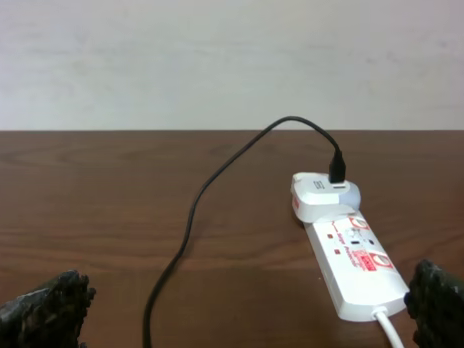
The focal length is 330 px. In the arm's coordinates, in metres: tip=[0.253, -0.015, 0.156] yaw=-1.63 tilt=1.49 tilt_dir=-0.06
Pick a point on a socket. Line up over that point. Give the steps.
Socket: pixel (356, 262)
Going straight down, the gripper lands: below the image
Error right in the image ≈ 0.107 m
Error up in the image ≈ 0.155 m
Image right, in the arm's axes = (cos(yaw), sin(yaw)) = (cos(-1.63), sin(-1.63)) = (-0.059, -0.998)
Image up, in the arm's axes = (-sin(yaw), cos(yaw)) = (0.998, -0.059)
Move = error right × image right + error up × image up = 0.107 × (-0.059, -0.998) + 0.155 × (0.998, -0.059) = (0.148, -0.116) m
New position = tip + move = (0.253, -0.015) + (0.148, -0.116) = (0.401, -0.131) m
Length of the move = √(0.148² + (-0.116)²) = 0.188 m
Lined up already (within 0.02 m)? 0.188 ≥ 0.02, so no
